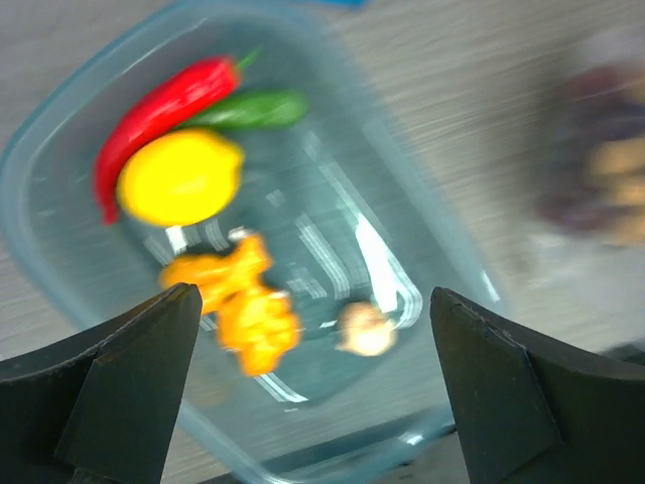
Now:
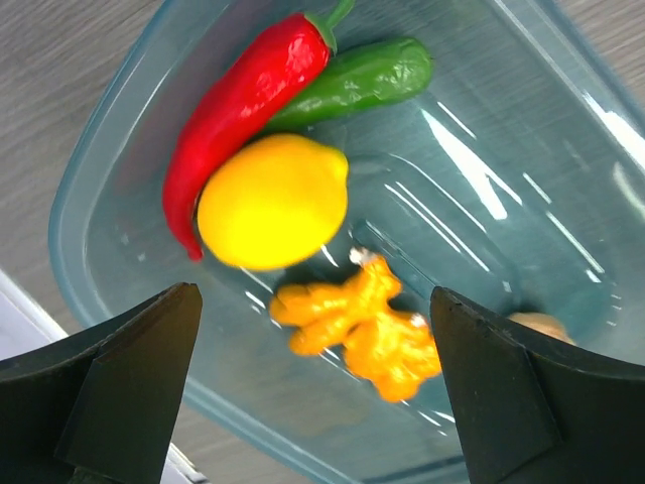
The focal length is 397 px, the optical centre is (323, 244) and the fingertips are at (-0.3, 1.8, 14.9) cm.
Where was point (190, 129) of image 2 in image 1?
[131, 114]
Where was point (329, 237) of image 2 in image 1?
[218, 210]
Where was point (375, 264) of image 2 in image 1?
[252, 240]
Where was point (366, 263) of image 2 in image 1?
[245, 238]
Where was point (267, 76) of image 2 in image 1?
[194, 87]
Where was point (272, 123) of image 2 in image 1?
[190, 122]
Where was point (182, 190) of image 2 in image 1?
[114, 155]
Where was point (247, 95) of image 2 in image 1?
[177, 96]
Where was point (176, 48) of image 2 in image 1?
[139, 53]
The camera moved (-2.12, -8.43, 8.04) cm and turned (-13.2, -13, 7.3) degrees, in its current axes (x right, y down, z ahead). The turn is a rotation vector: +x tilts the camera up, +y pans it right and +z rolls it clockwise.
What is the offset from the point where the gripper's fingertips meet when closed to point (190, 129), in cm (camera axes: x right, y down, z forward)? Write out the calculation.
Match in image 1: (131, 114)
Lens distortion: small
Without the rotation = (131, 114) rotated by (13.2, 13, -7.3) degrees = (200, 41)
Parallax in y = 41 - 129 = -88 px
Pixels from centre = 41 - 244 = -203 px
Depth = (focal length * move down - pixels from centre * move ahead) / parallax = (397 * (-8.43) - (-203) * 8.04) / (-88) = (-3346.71 - (-1632.12)) / (-88) = -1714.59 / (-88) = 19.5 cm
Right of the camera = (x - centre x) * depth / focal length = (190 - 323) * 19.5 / 397 = -6.5 cm
Down from the camera = (y - centre y) * depth / focal length = (129 - 244) * 19.5 / 397 = -5.6 cm
Offset = (right, down, depth) - fingertips = (-6.5, -5.6, 19.5) - (-0.3, 1.8, 14.9) = (-6.2, -7.4, 4.6) cm
Between the fingers? no
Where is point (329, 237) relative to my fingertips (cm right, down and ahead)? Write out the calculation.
Match in image 1: (218, 210)
Lens distortion: small
Without the rotation = (218, 210) rotated by (13.2, 13, -7.3) degrees = (299, 125)
Parallax in y = 125 - 237 = -112 px
Pixels from centre = 125 - 244 = -119 px
Depth = (focal length * move down - pixels from centre * move ahead) / parallax = (397 * (-8.43) - (-119) * 8.04) / (-112) = (-3346.71 - (-956.76)) / (-112) = -2389.95 / (-112) = 21.3 cm
Right of the camera = (x - centre x) * depth / focal length = (329 - 323) * 21.3 / 397 = 0.3 cm
Down from the camera = (y - centre y) * depth / focal length = (237 - 244) * 21.3 / 397 = -0.4 cm
Offset = (right, down, depth) - fingertips = (0.3, -0.4, 21.3) - (-0.3, 1.8, 14.9) = (0.6, -2.2, 6.4) cm
Between the fingers? no
